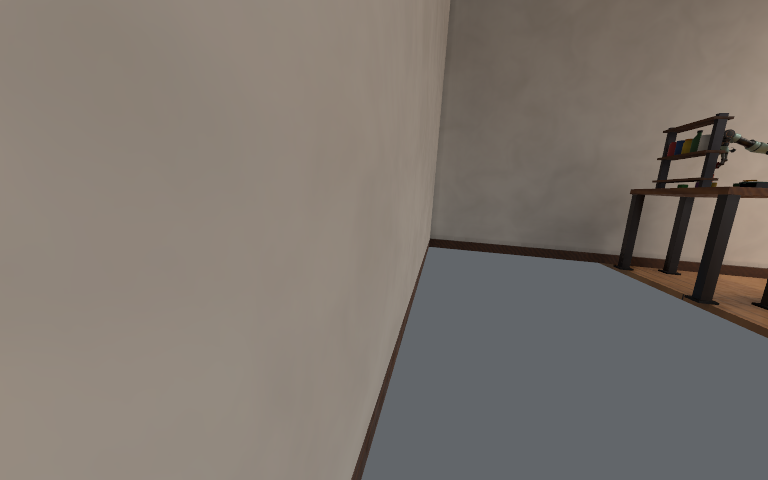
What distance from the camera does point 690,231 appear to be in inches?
113.68

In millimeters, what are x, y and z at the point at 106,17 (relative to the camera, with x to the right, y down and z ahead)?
(-100, -80, 101)

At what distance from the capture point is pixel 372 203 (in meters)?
0.50

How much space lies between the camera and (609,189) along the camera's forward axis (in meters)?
2.98

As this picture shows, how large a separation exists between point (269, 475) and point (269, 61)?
0.33 meters

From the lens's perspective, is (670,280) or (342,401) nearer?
(342,401)

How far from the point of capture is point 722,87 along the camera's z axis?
2.66 m

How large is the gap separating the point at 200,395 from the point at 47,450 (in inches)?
2.59

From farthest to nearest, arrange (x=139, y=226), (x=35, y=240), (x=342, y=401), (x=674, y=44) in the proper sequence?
(x=674, y=44) → (x=342, y=401) → (x=139, y=226) → (x=35, y=240)

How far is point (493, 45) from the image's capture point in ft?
9.81

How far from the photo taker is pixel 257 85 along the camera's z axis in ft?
0.59

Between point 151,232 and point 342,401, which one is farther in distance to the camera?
point 342,401

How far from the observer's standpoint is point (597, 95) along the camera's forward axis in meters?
2.87

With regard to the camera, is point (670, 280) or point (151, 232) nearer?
point (151, 232)

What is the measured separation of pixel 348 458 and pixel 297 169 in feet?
1.71

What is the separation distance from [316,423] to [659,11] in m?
4.29

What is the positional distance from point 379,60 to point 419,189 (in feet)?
3.19

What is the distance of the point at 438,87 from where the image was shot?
2275mm

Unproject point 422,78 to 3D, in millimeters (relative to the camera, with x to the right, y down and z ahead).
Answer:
(151, -633, 1097)

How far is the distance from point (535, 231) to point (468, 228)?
736 mm

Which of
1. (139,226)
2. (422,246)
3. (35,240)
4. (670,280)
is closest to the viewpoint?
(35,240)

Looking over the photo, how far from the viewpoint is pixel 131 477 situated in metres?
0.12

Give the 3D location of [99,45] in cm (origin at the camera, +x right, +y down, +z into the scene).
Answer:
(-10.1, -6.9, 9.9)
